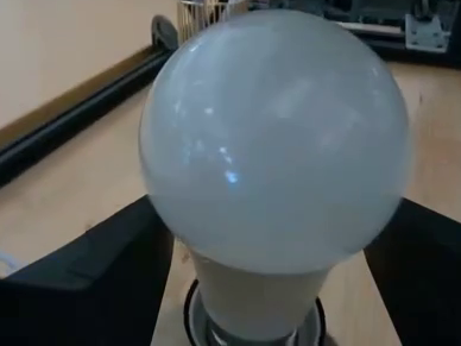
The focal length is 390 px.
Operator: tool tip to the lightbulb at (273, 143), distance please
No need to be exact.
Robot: 5 cm
